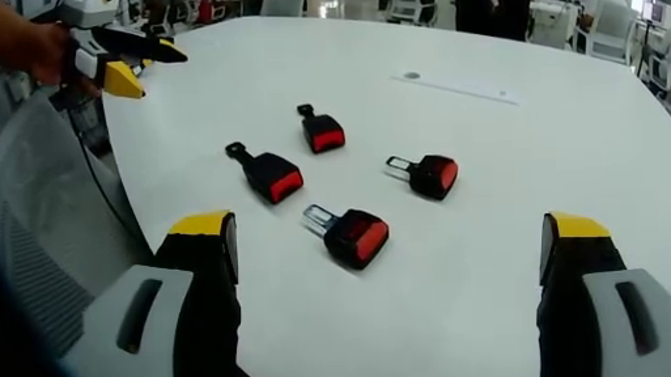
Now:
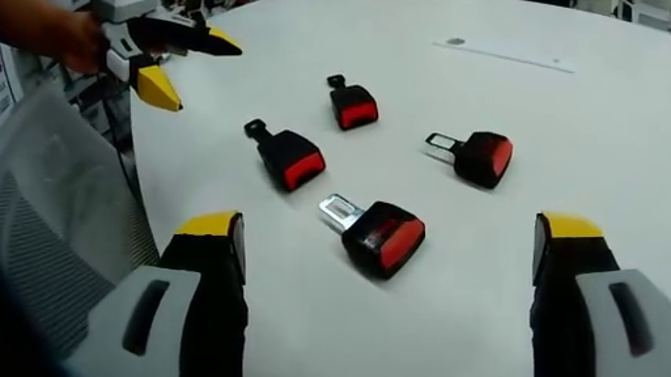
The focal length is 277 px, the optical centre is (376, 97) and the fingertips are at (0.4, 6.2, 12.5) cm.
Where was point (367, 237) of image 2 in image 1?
[344, 236]
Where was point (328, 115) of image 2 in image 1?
[301, 140]
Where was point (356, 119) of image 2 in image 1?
[326, 144]
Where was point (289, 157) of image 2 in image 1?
[273, 175]
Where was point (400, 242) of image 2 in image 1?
[371, 239]
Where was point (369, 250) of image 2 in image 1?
[347, 245]
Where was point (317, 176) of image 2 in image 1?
[296, 191]
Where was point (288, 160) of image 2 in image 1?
[272, 177]
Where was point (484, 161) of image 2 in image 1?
[434, 179]
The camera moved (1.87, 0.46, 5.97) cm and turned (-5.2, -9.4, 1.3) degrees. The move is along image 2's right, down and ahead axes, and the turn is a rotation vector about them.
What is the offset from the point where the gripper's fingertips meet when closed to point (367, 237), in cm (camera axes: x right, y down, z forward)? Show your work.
Same point in image 1: (344, 236)
Lens distortion: too large to triangulate
Depth ≈ 18.0 cm
Right of the camera ≈ -0.6 cm
Down from the camera ≈ 10.0 cm
From the fingertips = (right, down, depth) − fingertips = (-0.6, 10.0, 18.0) − (0.4, 6.2, 12.5) = (-1.0, 3.8, 5.5) cm
Between the fingers? no
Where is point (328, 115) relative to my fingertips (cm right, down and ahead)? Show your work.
Same point in image 1: (301, 140)
Lens distortion: too large to triangulate
Depth ≈ 38.3 cm
Right of the camera = (x − centre x) × depth / focal length = (328 − 376) × 38.3 / 277 = -6.6 cm
Down from the camera = (y − centre y) × depth / focal length = (115 − 97) × 38.3 / 277 = 2.5 cm
From the fingertips = (right, down, depth) − fingertips = (-6.6, 2.5, 38.3) − (0.4, 6.2, 12.5) = (-7.0, -3.7, 25.8) cm
Between the fingers? no
